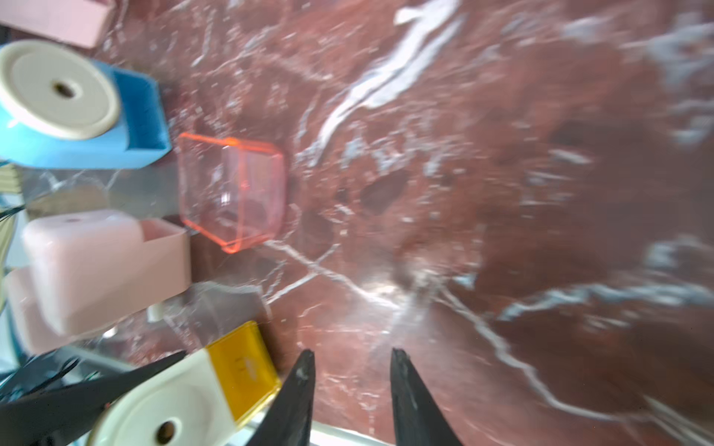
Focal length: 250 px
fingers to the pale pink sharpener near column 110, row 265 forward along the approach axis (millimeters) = 70
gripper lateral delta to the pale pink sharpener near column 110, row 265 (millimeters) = left: 159
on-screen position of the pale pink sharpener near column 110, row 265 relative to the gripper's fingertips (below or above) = above
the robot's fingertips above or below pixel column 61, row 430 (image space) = above
